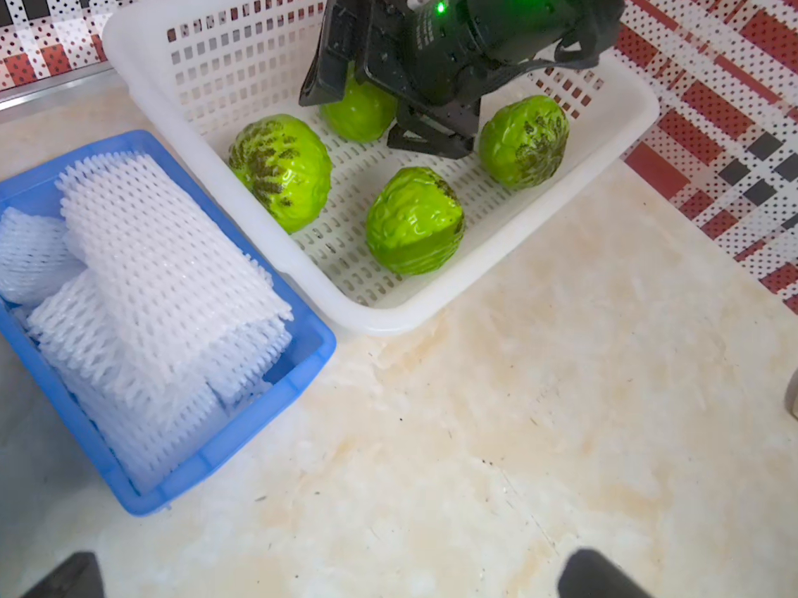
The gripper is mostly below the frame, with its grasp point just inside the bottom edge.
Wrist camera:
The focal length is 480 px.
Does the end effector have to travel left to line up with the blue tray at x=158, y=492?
yes

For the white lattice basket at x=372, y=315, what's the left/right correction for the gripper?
right by 2.0 cm

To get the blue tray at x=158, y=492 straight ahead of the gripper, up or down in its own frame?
down

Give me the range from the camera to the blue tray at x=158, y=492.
roughly 21.6 cm

